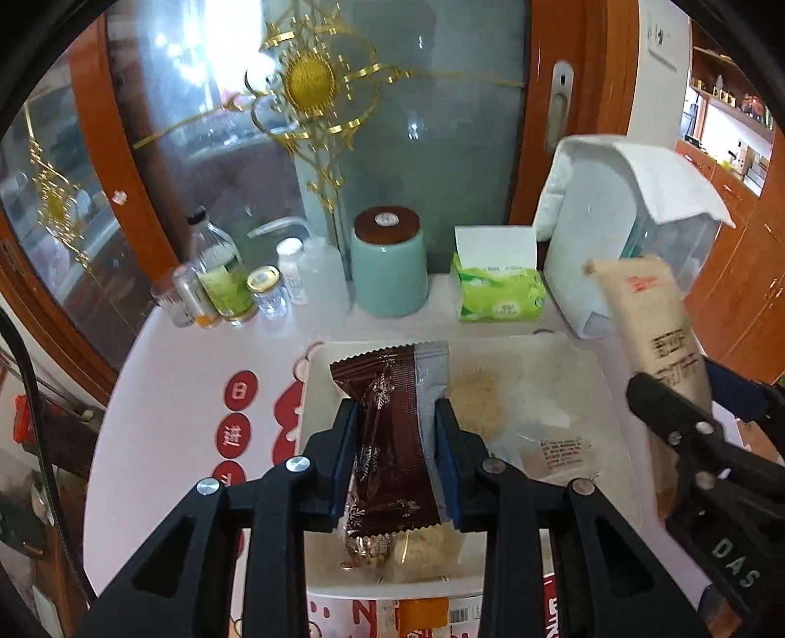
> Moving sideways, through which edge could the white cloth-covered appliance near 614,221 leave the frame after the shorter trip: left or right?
right
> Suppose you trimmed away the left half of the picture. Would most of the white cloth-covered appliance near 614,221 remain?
yes
